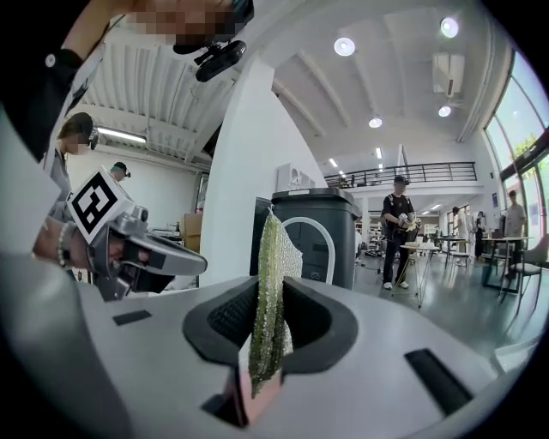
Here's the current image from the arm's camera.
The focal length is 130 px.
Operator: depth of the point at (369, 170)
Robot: Approximately 412.2 cm
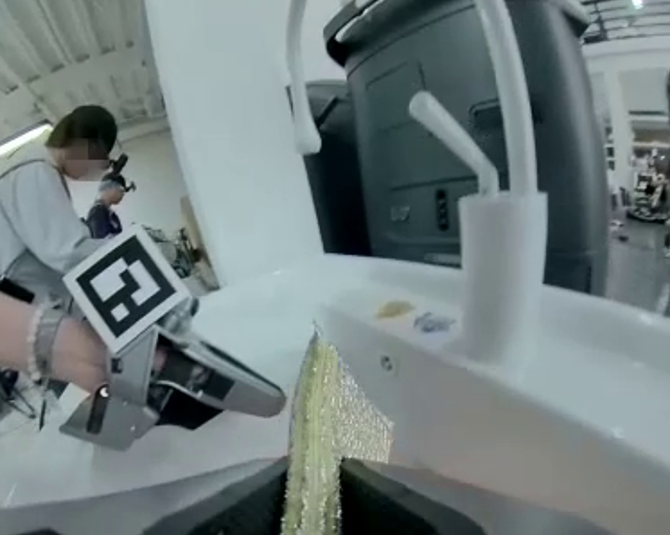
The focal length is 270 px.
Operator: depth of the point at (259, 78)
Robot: Approximately 51.3 cm
